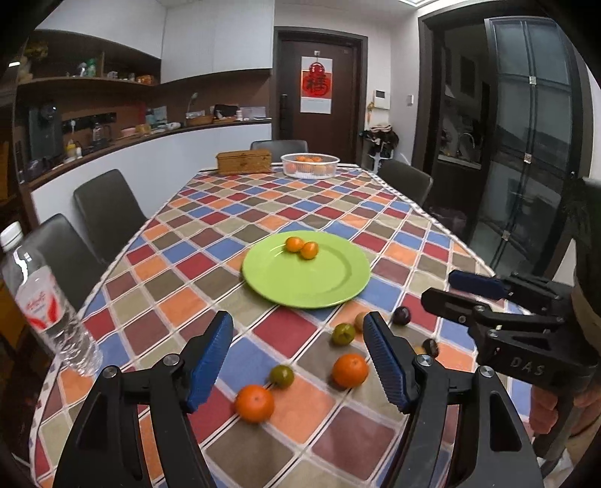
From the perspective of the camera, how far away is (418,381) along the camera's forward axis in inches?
2.63

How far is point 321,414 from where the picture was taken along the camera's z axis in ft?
0.66

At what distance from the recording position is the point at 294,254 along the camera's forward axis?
44.0cm

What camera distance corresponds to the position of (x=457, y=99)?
163.0cm

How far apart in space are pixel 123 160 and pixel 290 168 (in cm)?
99.6

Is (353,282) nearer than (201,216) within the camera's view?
Yes

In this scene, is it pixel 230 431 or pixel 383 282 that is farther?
pixel 383 282

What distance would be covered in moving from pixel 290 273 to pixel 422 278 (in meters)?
0.25

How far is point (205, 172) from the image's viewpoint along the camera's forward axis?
1.07m

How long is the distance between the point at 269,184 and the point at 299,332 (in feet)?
2.21

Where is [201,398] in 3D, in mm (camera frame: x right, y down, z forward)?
(-35, 52, 67)

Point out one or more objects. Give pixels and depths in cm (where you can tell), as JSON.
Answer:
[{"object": "green plate", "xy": [323, 285], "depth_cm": 36.8}, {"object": "water bottle", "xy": [49, 312]}, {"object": "wicker box", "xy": [244, 161], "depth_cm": 96.2}]

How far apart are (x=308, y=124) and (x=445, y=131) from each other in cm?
166.7

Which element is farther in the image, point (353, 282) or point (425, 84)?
point (425, 84)

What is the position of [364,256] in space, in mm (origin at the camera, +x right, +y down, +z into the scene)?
(122, 3, 412)

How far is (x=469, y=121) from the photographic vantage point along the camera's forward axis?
1960mm

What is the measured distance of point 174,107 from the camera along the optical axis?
1.69m

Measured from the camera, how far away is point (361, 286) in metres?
0.34
